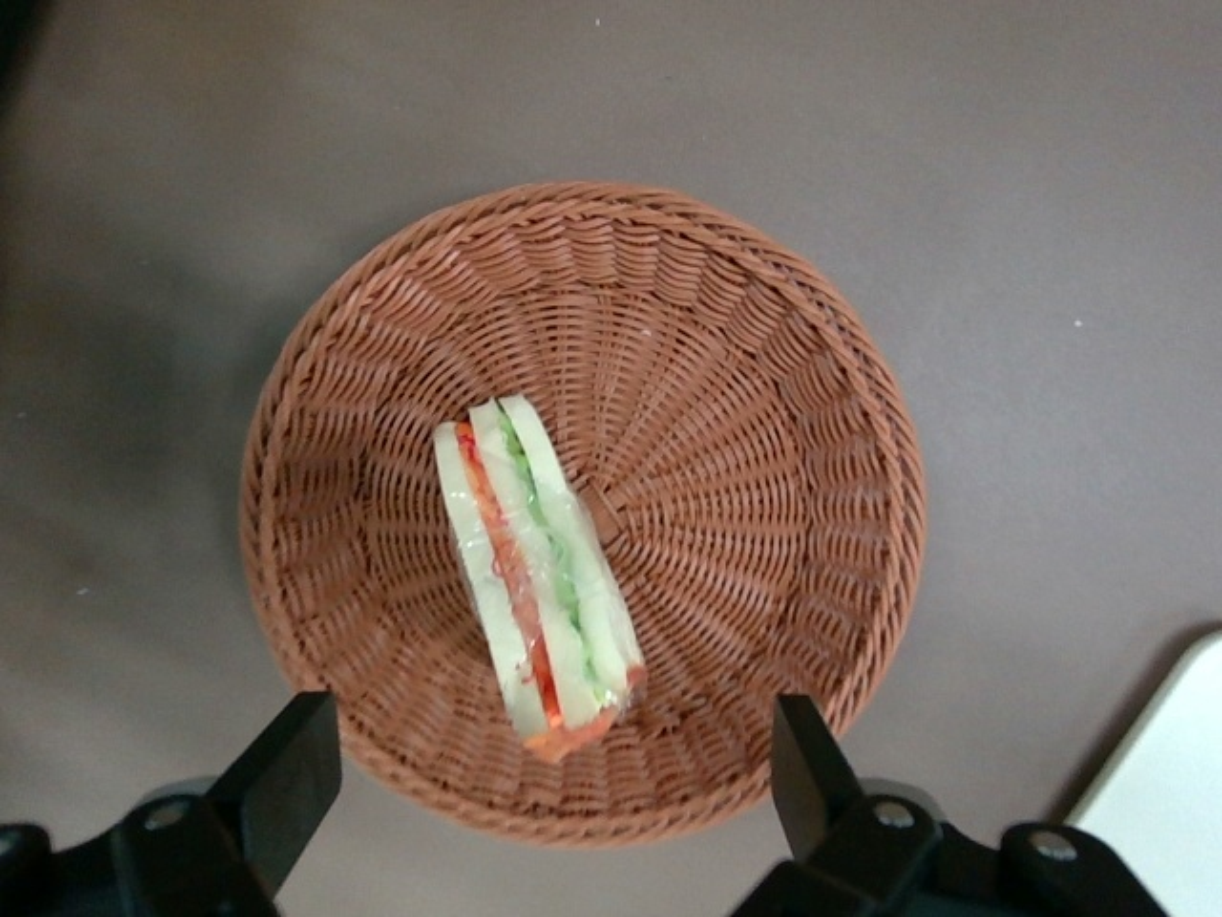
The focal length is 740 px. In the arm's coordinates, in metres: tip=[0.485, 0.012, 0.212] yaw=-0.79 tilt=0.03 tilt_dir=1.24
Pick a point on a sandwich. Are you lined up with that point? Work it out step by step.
Sandwich: pixel (541, 585)
Spot straight below the gripper: (586, 561)
Error right in the image ≈ -0.016 m
Error up in the image ≈ -0.006 m
Image right, in the arm's axes = (cos(yaw), sin(yaw)) = (cos(-0.79), sin(-0.79)) = (0.704, -0.710)
Image up, in the arm's axes = (-sin(yaw), cos(yaw)) = (0.710, 0.704)
Move = error right × image right + error up × image up = -0.016 × (0.704, -0.710) + (-0.006) × (0.710, 0.704) = (-0.016, 0.007) m
Target = tip + move = (0.485, 0.012) + (-0.016, 0.007) = (0.469, 0.019) m
Length of the move = √((-0.016)² + 0.007²) = 0.017 m
Lined up (within 0.02 m)? 0.017 < 0.02, so yes
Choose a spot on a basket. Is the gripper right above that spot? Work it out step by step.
Basket: pixel (766, 383)
Spot straight below the gripper: (586, 561)
Error right in the image ≈ 0.082 m
Error up in the image ≈ 0.065 m
Image right, in the arm's axes = (cos(yaw), sin(yaw)) = (cos(-0.79), sin(-0.79)) = (0.704, -0.710)
Image up, in the arm's axes = (-sin(yaw), cos(yaw)) = (0.710, 0.704)
Move = error right × image right + error up × image up = 0.082 × (0.704, -0.710) + 0.065 × (0.710, 0.704) = (0.104, -0.012) m
Target = tip + move = (0.485, 0.012) + (0.104, -0.012) = (0.589, 0.000) m
Length of the move = √(0.104² + (-0.012)²) = 0.105 m
Lined up (within 0.02 m)? 0.105 ≥ 0.02, so no
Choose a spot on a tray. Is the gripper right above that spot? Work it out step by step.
Tray: pixel (1169, 803)
Spot straight below the gripper: (586, 561)
Error right in the image ≈ 0.301 m
Error up in the image ≈ -0.159 m
Image right, in the arm's axes = (cos(yaw), sin(yaw)) = (cos(-0.79), sin(-0.79)) = (0.704, -0.710)
Image up, in the arm's axes = (-sin(yaw), cos(yaw)) = (0.710, 0.704)
Move = error right × image right + error up × image up = 0.301 × (0.704, -0.710) + (-0.159) × (0.710, 0.704) = (0.099, -0.326) m
Target = tip + move = (0.485, 0.012) + (0.099, -0.326) = (0.584, -0.314) m
Length of the move = √(0.099² + (-0.326)²) = 0.341 m
Lined up (within 0.02 m)? 0.341 ≥ 0.02, so no
